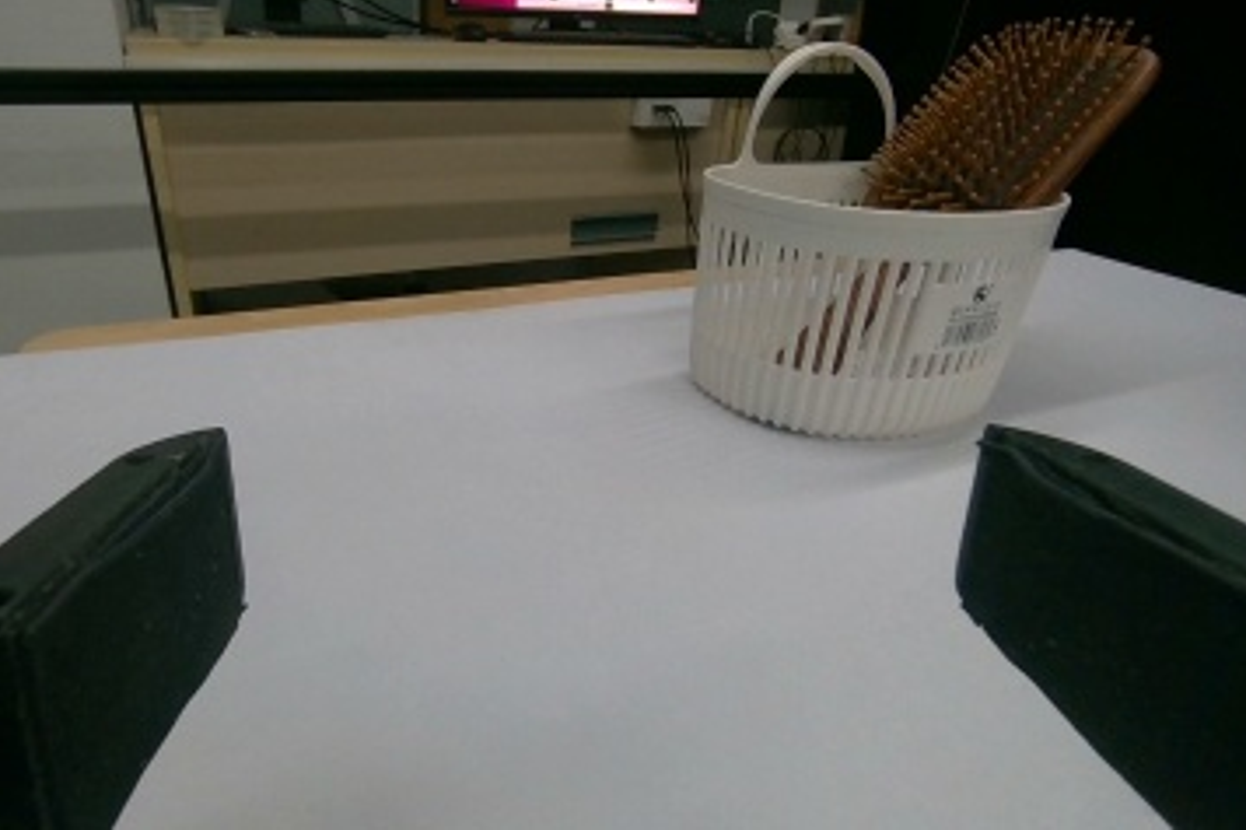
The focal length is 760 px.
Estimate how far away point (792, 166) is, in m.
0.38
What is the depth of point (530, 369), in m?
0.40
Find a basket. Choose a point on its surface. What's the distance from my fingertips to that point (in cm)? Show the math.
Where the fingertips would meet: at (580, 460), depth ≈ 11.4 cm
Basket: at (862, 302), depth ≈ 30.0 cm
Ahead = object depth − fingertip depth = 30.0 − 11.4 = 18.6 cm
Right of the fingertips ≈ 12.8 cm
Down from the fingertips ≈ -5.0 cm
Straight-line distance = √(ahead² + right² + down²) = √(18.6² + 12.8² + (-5.0)²) = 23.1 cm
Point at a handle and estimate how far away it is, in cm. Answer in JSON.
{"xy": [820, 50], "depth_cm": 35.8}
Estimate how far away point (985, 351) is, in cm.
32.2
